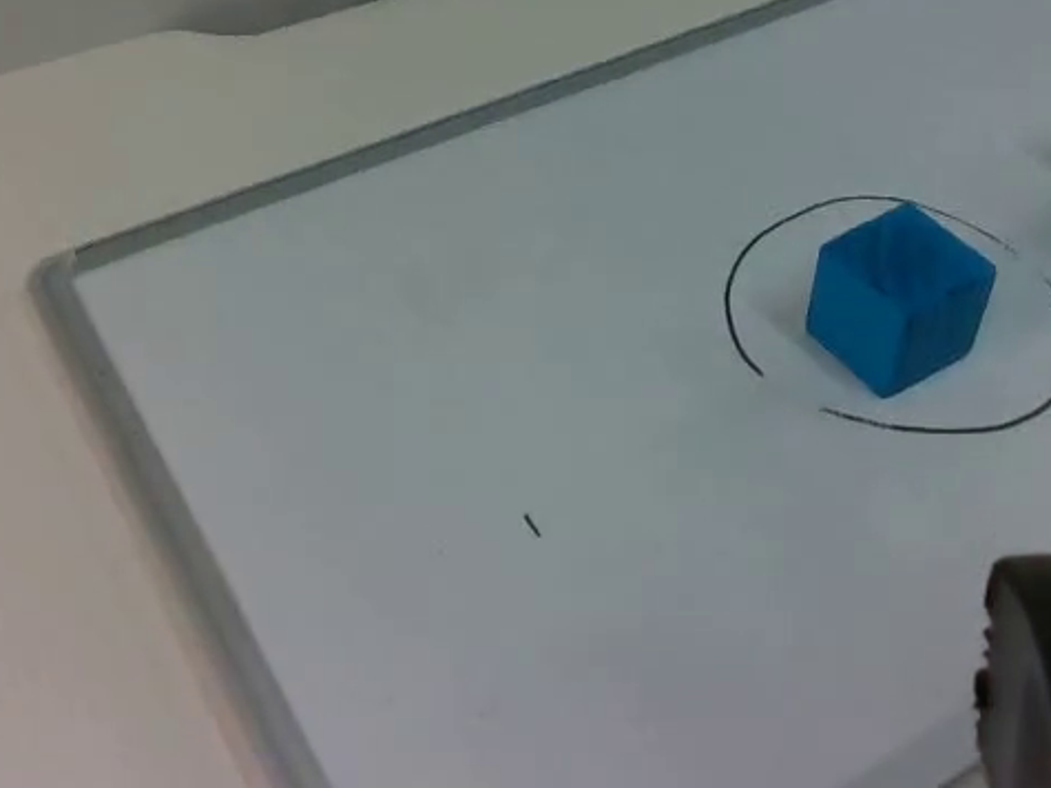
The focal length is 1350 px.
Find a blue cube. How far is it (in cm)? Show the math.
Pixel: (901, 291)
Opposite edges: (840, 359), (952, 233)
Span in pixels = sqrt((952 - 840)^2 + (359 - 233)^2) = 169 px
Real span ≈ 6.7 cm
Distance = focal length * real span / span in pixels = 1350 * 6.7 / 169 = 53.5 cm
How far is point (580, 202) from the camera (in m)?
0.643
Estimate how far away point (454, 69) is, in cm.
72.9
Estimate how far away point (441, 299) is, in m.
0.594
